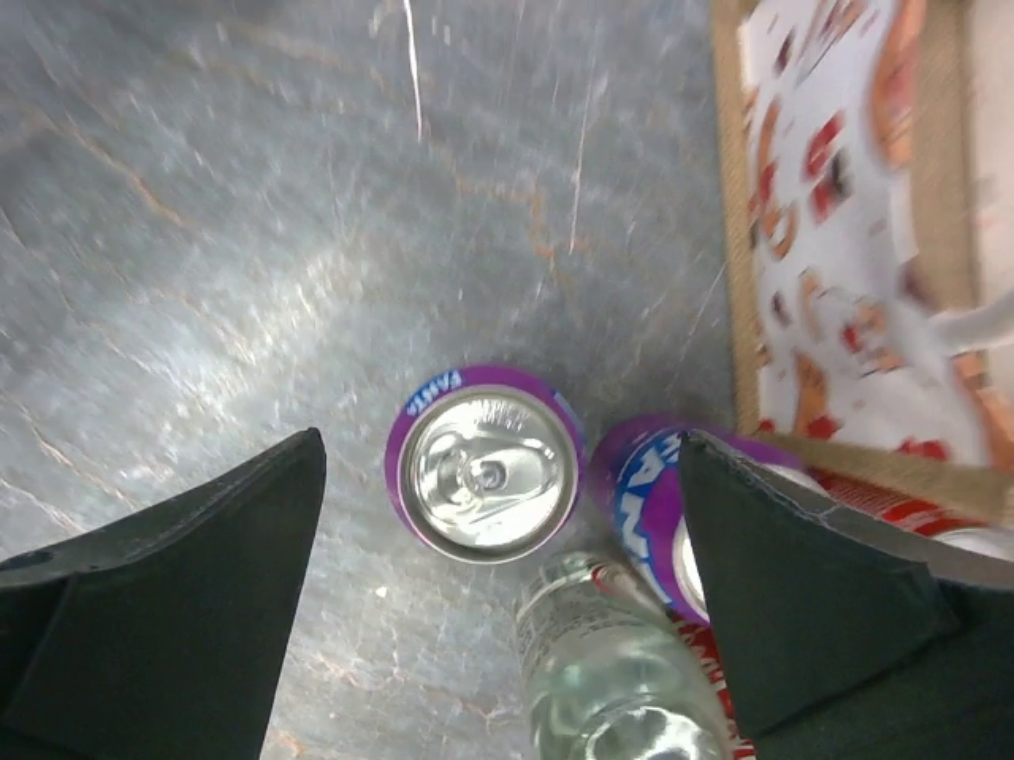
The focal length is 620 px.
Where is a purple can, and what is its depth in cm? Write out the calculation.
Pixel: (484, 458)
Endpoints: (459, 559), (507, 367)
Apparent span = √((507 - 459)² + (559 - 367)²) = 198 px
Physical span ≈ 6.2 cm
Distance = focal length × physical span / apparent span = 620 × 6.2 / 198 = 19.4 cm
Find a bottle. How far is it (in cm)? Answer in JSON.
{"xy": [618, 689], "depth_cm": 18.8}
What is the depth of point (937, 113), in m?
0.30
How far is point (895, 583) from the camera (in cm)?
6.8
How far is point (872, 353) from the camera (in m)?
0.20
